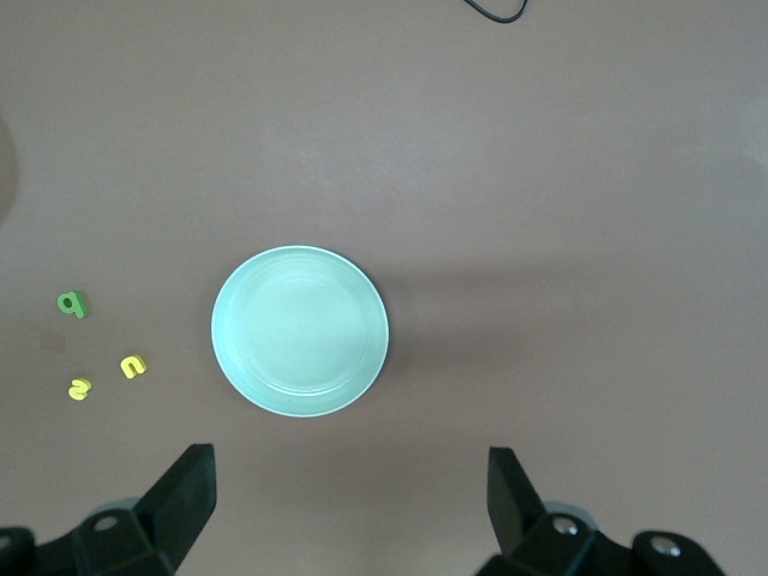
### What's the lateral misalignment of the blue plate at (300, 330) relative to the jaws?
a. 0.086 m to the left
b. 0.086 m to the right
a

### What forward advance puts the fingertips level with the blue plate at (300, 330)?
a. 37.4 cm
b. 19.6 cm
a

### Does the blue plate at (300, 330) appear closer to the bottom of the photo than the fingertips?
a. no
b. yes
a

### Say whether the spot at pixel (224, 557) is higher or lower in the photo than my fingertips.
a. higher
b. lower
b

